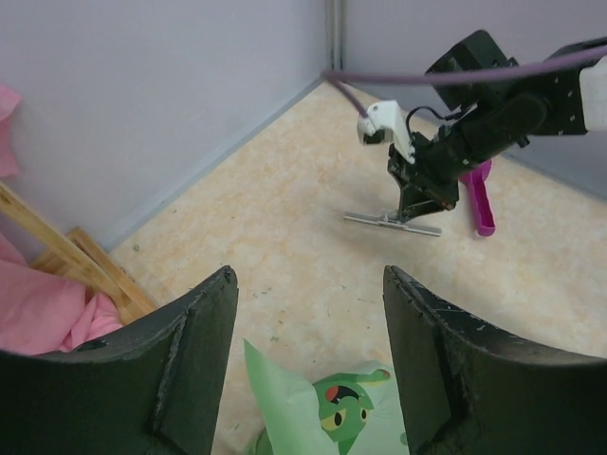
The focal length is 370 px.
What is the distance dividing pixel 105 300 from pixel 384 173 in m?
0.487

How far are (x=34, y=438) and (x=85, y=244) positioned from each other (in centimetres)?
58.9

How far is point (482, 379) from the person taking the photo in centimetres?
6.5

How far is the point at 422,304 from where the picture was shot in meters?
0.101

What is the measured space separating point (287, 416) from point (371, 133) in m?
0.297

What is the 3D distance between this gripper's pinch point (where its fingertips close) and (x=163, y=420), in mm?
81

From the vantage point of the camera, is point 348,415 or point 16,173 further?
point 16,173

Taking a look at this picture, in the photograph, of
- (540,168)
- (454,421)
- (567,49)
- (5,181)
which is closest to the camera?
(454,421)

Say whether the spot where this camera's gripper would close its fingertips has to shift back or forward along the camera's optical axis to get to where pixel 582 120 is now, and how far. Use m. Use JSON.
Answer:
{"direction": "forward", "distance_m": 0.154}

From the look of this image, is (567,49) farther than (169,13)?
No

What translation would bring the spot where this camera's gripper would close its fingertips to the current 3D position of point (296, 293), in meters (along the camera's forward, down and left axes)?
(0.393, 0.076, 0.018)

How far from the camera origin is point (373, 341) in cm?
49.6

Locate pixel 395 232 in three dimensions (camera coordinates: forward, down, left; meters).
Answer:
(0.586, 0.007, -0.137)

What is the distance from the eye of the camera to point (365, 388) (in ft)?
1.168

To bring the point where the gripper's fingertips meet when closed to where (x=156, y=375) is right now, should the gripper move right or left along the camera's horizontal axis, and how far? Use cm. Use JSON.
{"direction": "left", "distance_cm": 3.2}

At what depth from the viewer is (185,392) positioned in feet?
0.299

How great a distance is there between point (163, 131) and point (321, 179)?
0.275 m

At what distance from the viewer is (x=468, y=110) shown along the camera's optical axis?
1.286 feet

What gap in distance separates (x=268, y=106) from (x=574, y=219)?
58.3 cm

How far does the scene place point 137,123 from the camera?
0.565 meters

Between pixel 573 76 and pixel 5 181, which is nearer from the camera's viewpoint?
pixel 573 76

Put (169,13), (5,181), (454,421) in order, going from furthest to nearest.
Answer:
(169,13) → (5,181) → (454,421)

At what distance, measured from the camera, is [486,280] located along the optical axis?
0.532 m

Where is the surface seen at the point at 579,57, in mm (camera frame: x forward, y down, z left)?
(293, -137, -217)

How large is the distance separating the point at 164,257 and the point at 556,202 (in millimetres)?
639

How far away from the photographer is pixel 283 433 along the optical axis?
10.61 inches

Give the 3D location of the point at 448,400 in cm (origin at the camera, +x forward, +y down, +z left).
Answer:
(8.1, 3.8, -3.1)
